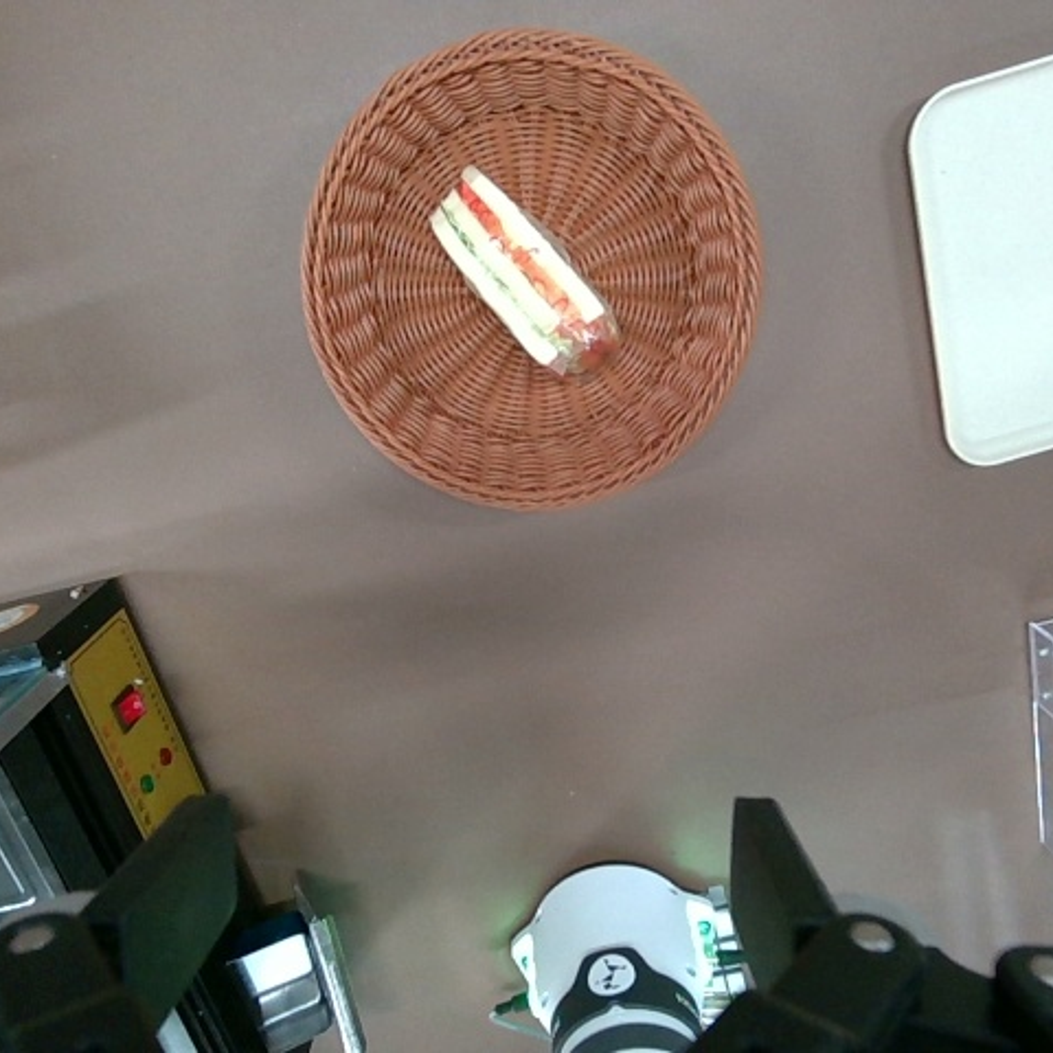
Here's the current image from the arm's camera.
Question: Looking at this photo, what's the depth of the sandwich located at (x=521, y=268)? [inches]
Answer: Around 19.7 in.

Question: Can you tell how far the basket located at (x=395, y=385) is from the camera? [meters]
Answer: Around 0.595 m.

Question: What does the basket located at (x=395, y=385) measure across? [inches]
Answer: Around 11.4 in.

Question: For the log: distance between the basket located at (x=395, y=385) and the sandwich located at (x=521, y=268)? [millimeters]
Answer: Around 142 mm.

